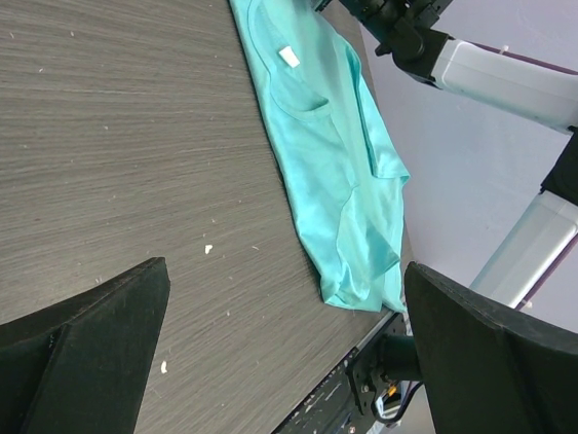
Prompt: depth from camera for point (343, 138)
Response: About 61.5 cm from the camera.

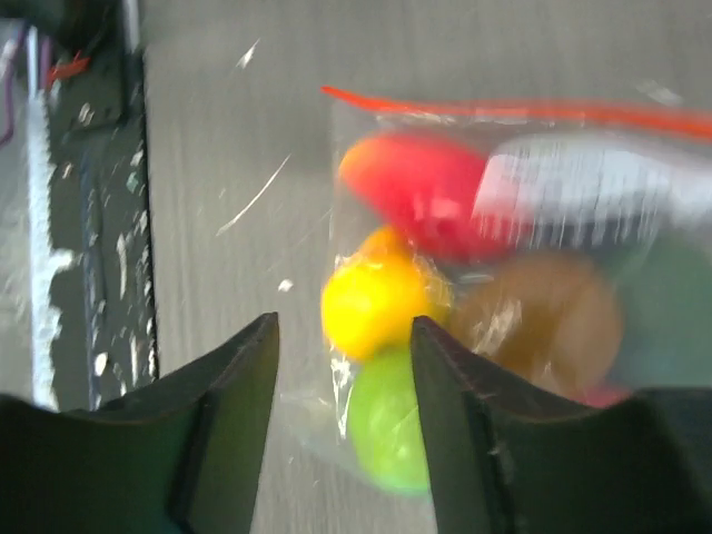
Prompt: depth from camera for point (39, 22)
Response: About 35.1 cm from the camera.

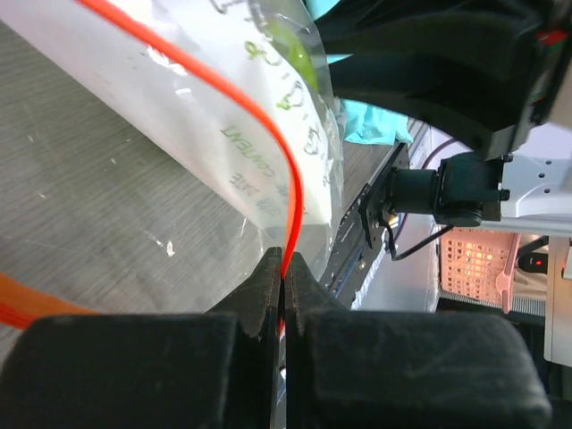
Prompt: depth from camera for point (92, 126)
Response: About 15.6 cm from the camera.

